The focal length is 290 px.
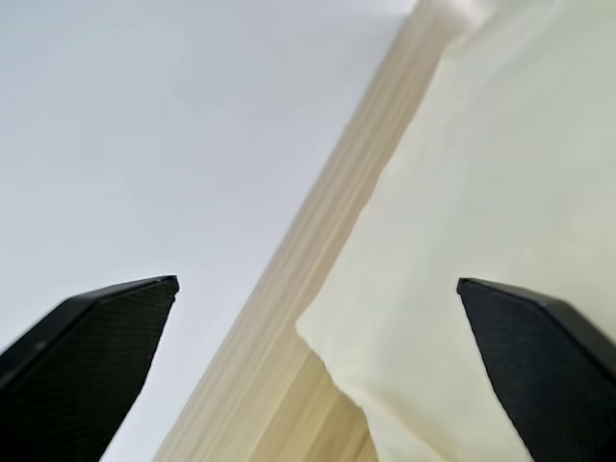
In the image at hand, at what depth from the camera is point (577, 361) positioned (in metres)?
0.05

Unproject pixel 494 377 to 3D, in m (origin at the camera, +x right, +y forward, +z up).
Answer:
(0.049, 0.079, -0.035)

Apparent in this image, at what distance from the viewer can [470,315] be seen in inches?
3.58

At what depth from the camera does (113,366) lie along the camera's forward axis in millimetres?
66

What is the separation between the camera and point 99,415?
0.06 m

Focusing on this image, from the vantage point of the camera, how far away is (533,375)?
6.4 cm

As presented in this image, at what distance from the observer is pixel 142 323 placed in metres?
0.08

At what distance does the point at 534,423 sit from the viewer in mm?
63

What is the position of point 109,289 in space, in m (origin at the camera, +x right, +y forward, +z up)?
(-0.049, 0.071, -0.010)

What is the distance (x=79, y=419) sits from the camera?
5.6 centimetres

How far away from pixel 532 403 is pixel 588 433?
15 mm

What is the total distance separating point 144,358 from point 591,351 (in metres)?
0.10

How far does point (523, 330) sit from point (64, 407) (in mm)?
96
